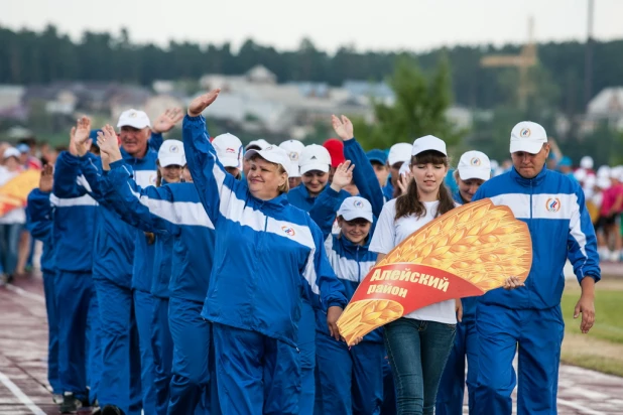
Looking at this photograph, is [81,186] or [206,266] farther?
[81,186]

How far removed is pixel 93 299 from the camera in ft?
70.3

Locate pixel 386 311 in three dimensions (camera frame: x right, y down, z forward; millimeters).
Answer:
(458, 636, 14766)

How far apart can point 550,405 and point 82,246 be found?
245 inches

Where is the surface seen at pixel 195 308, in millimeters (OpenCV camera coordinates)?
(-759, 661, 15797)

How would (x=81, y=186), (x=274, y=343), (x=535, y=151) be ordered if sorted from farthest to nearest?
1. (x=81, y=186)
2. (x=535, y=151)
3. (x=274, y=343)

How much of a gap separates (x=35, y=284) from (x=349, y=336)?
2864cm

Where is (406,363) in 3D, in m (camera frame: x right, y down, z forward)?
(0.57, 0.94, 14.55)

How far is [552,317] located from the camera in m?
16.3

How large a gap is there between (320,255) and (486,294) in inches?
97.0

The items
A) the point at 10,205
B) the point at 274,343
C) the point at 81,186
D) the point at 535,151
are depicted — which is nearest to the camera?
the point at 274,343

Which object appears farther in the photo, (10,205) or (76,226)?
(10,205)

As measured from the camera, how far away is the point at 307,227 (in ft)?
46.3

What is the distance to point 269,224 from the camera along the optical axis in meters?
13.8

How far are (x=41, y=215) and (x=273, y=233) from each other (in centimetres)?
1042

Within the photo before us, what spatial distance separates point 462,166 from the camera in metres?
18.5

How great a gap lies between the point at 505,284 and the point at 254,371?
222 cm

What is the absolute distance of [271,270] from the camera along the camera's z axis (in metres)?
13.7

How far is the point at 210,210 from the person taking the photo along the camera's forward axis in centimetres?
1417

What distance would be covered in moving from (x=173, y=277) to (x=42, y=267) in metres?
7.54

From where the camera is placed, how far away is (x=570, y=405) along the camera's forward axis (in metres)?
22.0

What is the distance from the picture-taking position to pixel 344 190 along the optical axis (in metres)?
18.1
